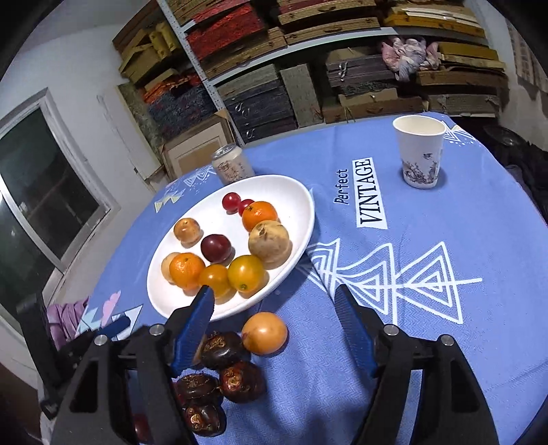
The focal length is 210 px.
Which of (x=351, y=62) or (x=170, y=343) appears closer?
(x=170, y=343)

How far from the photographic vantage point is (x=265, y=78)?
0.988 metres

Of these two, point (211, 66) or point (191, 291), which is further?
point (211, 66)

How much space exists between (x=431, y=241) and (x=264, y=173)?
1.050 feet

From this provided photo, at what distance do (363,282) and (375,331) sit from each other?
0.384 ft

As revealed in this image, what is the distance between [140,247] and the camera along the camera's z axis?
0.423m

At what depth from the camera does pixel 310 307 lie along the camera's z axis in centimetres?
18.8

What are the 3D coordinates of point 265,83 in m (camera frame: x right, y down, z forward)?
(-0.059, -0.880, 1.005)

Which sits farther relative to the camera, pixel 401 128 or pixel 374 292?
pixel 401 128

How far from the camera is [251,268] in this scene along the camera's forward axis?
0.646 feet

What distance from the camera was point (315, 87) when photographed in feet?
3.292

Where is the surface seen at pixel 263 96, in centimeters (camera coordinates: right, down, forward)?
(-7.3, -82.6, 107.3)

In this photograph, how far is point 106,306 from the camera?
1.052 feet

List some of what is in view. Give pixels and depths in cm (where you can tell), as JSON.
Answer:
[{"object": "white plate", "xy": [301, 219]}, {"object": "paper cup", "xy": [420, 150], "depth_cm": 18.9}, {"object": "dark plum", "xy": [215, 246], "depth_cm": 24.4}, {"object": "drink can", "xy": [232, 167], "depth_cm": 35.1}]

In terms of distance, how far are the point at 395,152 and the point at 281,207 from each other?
0.223 m

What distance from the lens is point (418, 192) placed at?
22.5cm

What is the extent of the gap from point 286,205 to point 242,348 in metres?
0.193

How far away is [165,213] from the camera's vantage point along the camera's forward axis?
0.489 meters
